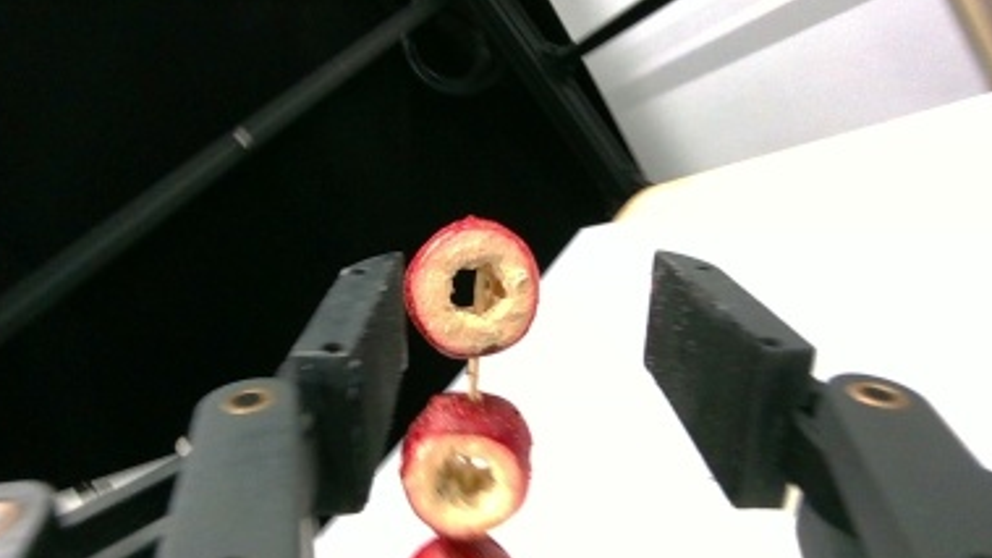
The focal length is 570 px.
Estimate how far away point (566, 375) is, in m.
0.426
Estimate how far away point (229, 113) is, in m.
1.187
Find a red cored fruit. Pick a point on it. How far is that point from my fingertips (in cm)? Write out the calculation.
Where the fingertips would meet: pixel (523, 292), depth ≈ 11.2 cm
Red cored fruit: pixel (469, 438), depth ≈ 12.9 cm
Ahead = object depth − fingertip depth = 12.9 − 11.2 = 1.7 cm
Right of the fingertips ≈ -1.1 cm
Down from the fingertips ≈ 3.4 cm
Total distance = √(ahead² + right² + down²) = √(1.7² + (-1.1)² + 3.4²) = 4.0 cm
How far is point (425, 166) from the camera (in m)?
1.406
